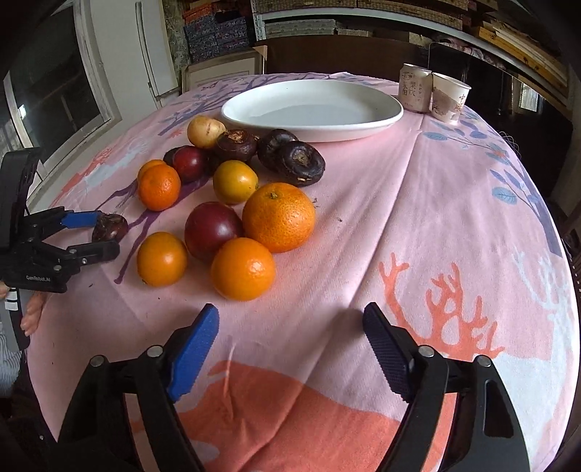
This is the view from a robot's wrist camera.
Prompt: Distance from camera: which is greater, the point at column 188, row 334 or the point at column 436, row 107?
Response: It's the point at column 436, row 107.

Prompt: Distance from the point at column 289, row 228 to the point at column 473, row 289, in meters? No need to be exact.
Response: Around 0.13 metres.

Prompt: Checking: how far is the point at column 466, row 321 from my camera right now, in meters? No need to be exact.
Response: Maybe 0.10 metres.

